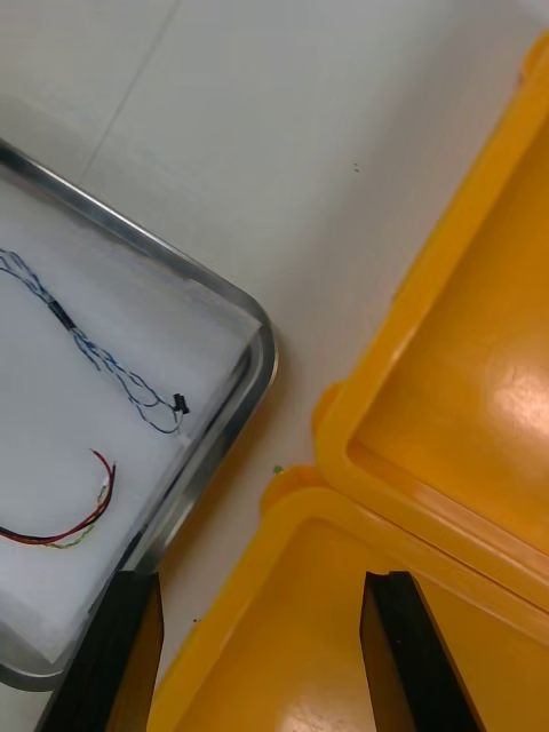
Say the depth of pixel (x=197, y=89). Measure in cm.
26.7 cm

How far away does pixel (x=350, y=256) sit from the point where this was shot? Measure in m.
0.276 m

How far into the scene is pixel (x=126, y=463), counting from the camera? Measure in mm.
273 mm

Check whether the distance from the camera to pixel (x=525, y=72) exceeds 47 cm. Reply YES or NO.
NO

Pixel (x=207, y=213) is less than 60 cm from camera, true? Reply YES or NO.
YES

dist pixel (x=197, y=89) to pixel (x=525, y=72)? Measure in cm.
19.9 cm

